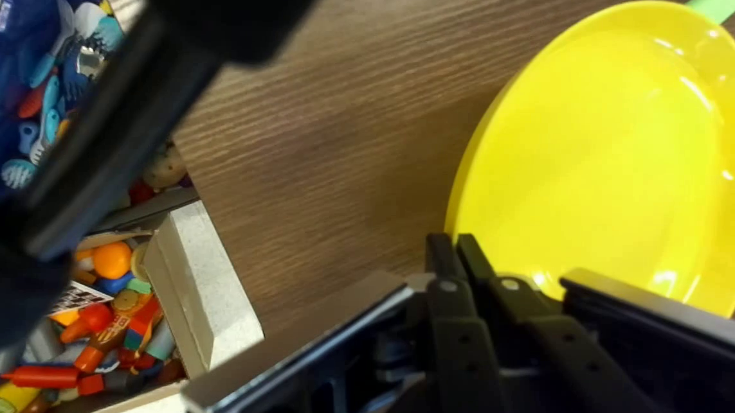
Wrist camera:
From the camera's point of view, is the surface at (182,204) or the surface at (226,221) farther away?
The surface at (182,204)
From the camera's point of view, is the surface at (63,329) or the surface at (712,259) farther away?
The surface at (63,329)
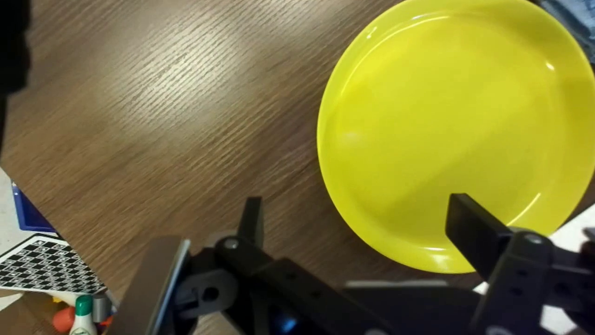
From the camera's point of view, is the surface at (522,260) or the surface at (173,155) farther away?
The surface at (173,155)
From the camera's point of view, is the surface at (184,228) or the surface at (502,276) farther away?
The surface at (184,228)
